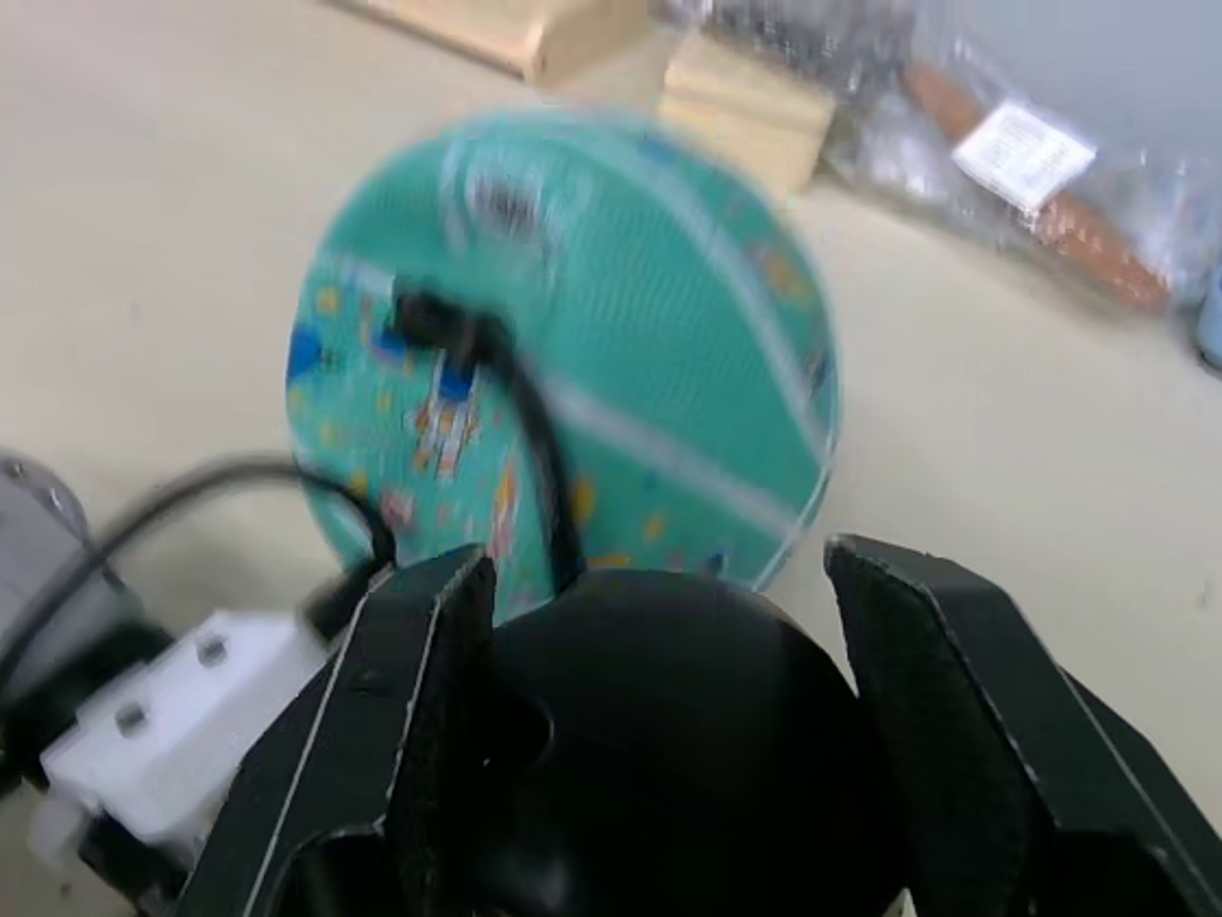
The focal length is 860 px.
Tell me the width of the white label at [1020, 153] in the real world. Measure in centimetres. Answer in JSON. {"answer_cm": 6.1}
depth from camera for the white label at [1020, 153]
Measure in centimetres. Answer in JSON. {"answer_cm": 47.9}
